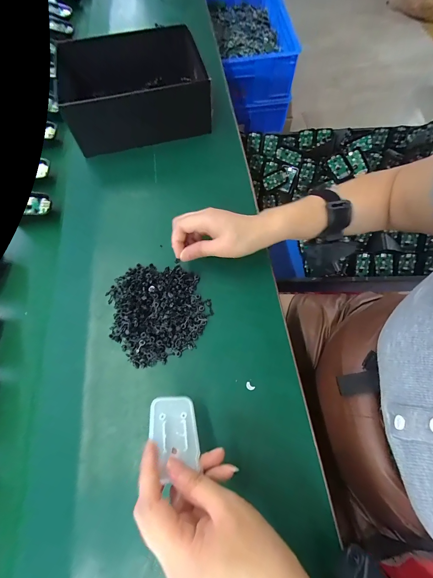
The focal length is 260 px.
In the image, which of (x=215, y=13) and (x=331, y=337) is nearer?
(x=331, y=337)

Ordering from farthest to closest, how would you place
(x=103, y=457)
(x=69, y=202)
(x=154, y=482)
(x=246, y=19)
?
(x=246, y=19), (x=69, y=202), (x=103, y=457), (x=154, y=482)

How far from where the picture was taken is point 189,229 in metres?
0.31

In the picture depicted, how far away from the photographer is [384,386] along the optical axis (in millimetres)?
240

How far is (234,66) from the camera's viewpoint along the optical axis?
76.1 cm

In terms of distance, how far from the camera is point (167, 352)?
312 millimetres

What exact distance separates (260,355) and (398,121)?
187.8 cm

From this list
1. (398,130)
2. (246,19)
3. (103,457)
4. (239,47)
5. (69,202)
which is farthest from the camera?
(246,19)

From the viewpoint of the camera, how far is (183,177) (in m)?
0.43

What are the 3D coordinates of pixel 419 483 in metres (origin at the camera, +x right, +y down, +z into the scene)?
(0.155, 0.149, 0.199)

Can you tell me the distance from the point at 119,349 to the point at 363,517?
15.16 inches

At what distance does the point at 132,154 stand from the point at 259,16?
939 millimetres

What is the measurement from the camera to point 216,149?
44.7 cm

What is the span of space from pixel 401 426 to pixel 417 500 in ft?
0.17

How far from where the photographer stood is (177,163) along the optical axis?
437 millimetres

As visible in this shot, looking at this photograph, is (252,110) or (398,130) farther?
(252,110)

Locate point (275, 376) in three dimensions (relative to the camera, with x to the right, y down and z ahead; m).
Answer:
(0.068, 0.101, 0.301)

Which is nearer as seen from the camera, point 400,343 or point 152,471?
point 152,471

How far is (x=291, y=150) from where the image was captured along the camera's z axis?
0.65 meters

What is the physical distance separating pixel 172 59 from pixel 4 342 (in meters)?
0.55

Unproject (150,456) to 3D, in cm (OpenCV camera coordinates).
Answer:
(-5.3, 13.4, 20.8)

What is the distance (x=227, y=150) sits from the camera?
447 millimetres

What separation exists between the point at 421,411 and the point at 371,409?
115 mm
